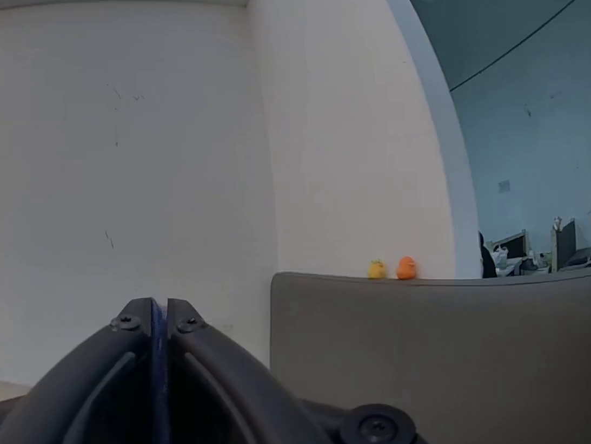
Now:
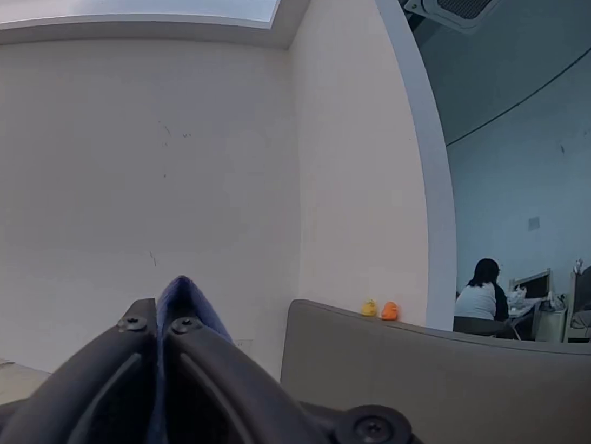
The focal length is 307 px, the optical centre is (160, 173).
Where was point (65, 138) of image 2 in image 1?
[5, 111]
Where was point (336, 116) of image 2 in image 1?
[307, 61]
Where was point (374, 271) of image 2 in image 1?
[376, 222]
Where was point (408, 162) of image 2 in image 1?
[404, 86]
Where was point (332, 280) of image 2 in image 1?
[321, 244]
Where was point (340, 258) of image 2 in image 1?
[329, 216]
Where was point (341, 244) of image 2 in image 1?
[328, 200]
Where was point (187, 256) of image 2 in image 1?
[148, 232]
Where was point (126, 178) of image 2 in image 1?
[74, 149]
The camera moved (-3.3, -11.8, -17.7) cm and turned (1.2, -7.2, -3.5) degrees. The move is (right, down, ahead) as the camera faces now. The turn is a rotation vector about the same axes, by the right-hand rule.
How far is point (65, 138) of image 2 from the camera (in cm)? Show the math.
In image 1: (5, 111)
Lens distortion: too large to triangulate
Depth by eye ≈ 157.5 cm
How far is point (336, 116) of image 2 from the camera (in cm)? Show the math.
In image 1: (307, 61)
Lens distortion: too large to triangulate
Depth by eye ≈ 110.1 cm
